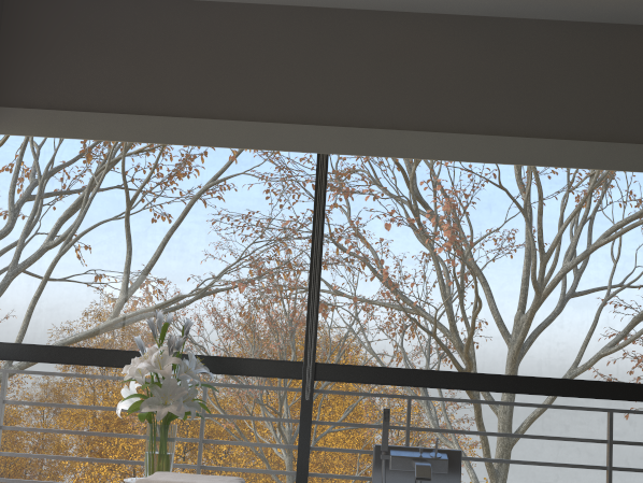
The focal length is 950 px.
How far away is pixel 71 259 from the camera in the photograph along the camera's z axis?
24.0 ft

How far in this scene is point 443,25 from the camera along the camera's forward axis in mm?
5172

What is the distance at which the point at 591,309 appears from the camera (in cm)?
671

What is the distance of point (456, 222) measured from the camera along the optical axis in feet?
59.9

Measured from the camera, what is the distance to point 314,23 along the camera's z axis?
5.18 m

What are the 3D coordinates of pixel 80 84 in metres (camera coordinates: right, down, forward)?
(-1.30, -0.85, 5.14)

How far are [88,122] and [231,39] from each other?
35.0 inches

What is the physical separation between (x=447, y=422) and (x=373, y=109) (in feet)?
47.8

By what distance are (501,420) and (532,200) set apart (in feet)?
37.5

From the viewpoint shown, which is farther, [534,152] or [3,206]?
[3,206]

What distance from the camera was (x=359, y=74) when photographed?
202 inches

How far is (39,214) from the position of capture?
20799 millimetres

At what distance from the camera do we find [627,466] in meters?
6.42

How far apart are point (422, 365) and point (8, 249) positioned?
15.2 meters

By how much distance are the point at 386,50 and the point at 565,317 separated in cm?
261

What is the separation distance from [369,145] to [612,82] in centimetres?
135

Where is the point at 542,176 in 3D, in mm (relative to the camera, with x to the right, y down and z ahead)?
(1656, -484, 7158)

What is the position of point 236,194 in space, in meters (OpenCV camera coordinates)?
(-0.65, -0.36, 7.22)

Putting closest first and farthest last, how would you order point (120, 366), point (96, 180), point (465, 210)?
1. point (120, 366)
2. point (465, 210)
3. point (96, 180)

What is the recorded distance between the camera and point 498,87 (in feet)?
16.8

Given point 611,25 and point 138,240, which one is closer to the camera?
point 611,25

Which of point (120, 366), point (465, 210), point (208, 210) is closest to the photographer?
point (120, 366)

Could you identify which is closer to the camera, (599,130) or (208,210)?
(599,130)
